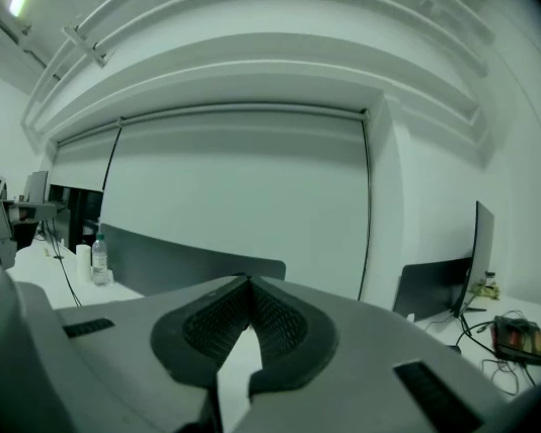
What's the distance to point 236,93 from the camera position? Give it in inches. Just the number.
26.4
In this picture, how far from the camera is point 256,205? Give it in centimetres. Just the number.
71.9
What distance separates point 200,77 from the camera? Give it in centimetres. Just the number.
54.6
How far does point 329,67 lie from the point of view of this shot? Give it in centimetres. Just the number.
53.1
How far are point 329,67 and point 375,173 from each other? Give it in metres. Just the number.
0.569
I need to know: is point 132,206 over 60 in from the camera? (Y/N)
N
